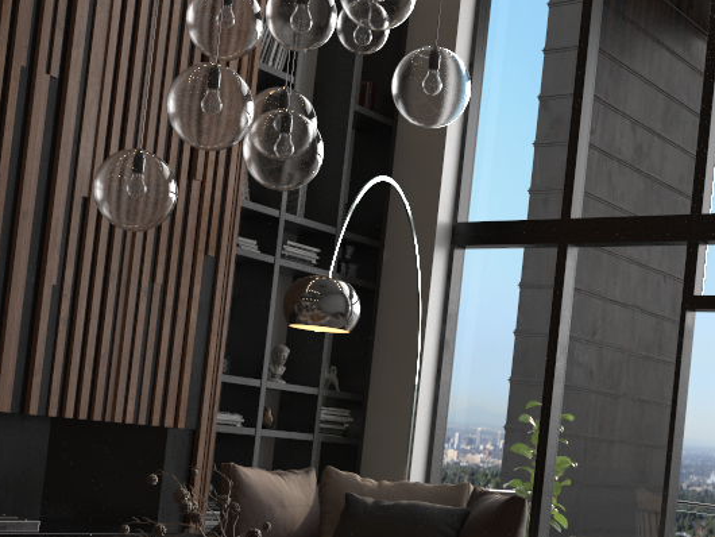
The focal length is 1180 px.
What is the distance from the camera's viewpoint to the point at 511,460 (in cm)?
729

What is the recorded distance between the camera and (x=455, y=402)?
766cm

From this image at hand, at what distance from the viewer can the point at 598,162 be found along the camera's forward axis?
7285 millimetres

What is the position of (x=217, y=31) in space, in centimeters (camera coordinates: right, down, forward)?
(-42, -71, 372)

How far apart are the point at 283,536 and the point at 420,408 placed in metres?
2.30

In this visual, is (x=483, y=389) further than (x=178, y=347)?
Yes

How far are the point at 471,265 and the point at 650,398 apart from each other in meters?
1.59

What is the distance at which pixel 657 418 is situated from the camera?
22.0ft

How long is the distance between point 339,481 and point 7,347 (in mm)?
1712

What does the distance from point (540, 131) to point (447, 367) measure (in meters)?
1.62

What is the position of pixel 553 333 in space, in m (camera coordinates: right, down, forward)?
(1.20, 0.40, 7.14)

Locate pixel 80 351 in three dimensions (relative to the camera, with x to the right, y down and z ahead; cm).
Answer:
(-136, 41, 588)

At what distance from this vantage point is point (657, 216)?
6835 millimetres

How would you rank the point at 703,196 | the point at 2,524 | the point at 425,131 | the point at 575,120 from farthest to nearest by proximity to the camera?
the point at 425,131, the point at 575,120, the point at 703,196, the point at 2,524

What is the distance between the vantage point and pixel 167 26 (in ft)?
20.9

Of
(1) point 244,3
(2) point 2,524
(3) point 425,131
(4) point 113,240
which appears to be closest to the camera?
(1) point 244,3

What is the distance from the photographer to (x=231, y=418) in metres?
6.92

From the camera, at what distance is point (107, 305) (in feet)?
19.7

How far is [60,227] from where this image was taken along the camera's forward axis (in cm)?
584

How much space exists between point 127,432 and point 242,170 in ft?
5.22

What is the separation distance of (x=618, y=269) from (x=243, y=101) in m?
4.22

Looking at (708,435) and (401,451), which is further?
(708,435)
